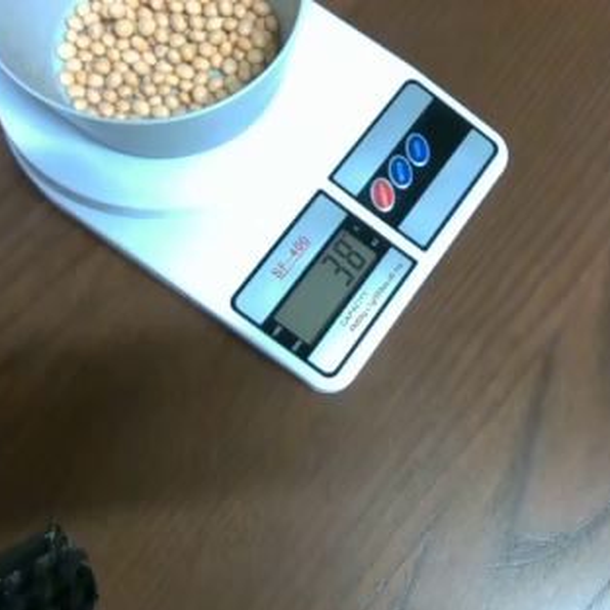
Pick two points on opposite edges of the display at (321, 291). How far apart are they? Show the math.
True span ≈ 5.0 cm
Edge pixels: (291, 331), (360, 243)
Span in pixels = √((360 − 291)² + (331 − 243)²) = 112 px
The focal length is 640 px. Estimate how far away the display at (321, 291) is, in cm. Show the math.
Distance = focal length × true span ÷ span in pixels = 640 × 5.0 ÷ 112 = 28.6 cm
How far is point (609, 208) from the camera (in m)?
0.325
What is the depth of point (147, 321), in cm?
28.5
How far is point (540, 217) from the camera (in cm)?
31.9
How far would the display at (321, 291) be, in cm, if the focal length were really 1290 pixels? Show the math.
Distance = focal length × true span ÷ span in pixels = 1290 × 5.0 ÷ 112 = 57.6 cm
